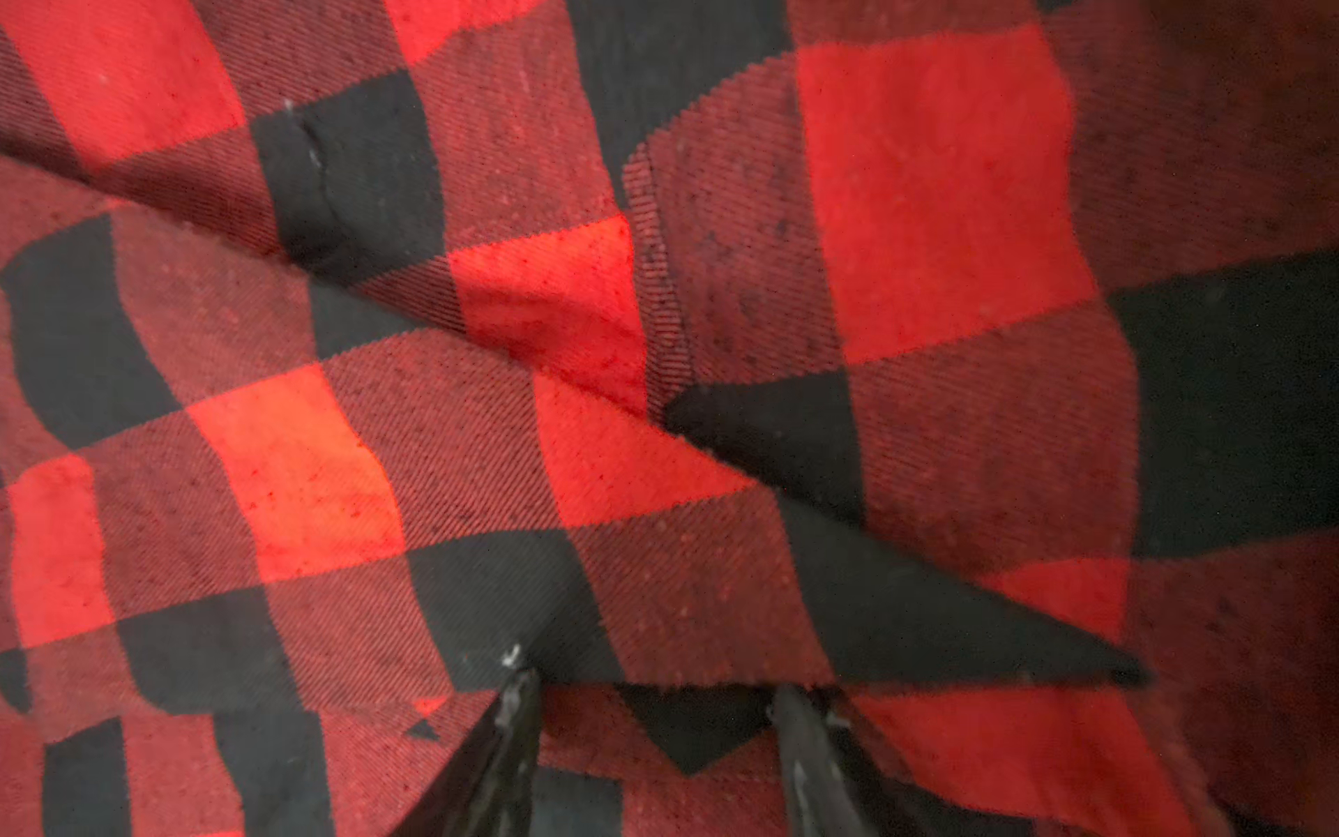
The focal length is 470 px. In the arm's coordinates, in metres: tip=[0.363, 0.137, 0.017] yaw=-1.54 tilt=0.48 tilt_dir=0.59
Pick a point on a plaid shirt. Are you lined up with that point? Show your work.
Plaid shirt: pixel (806, 341)
Going straight down, the gripper lands at: (647, 690)
Gap right in the image ≈ 0.029 m
Gap up in the image ≈ 0.064 m
Image right, in the arm's axes = (cos(yaw), sin(yaw)) = (cos(-1.54), sin(-1.54)) = (0.031, -1.000)
Image up, in the arm's axes = (-sin(yaw), cos(yaw)) = (1.000, 0.031)
Move = gap right × image right + gap up × image up = 0.029 × (0.031, -1.000) + 0.064 × (1.000, 0.031) = (0.065, -0.027) m
Goal = tip + move = (0.363, 0.137) + (0.065, -0.027) = (0.428, 0.110) m
Length of the move = √(0.065² + (-0.027)²) = 0.070 m
Lined up (within 0.02 m)? 0.070 ≥ 0.02, so no
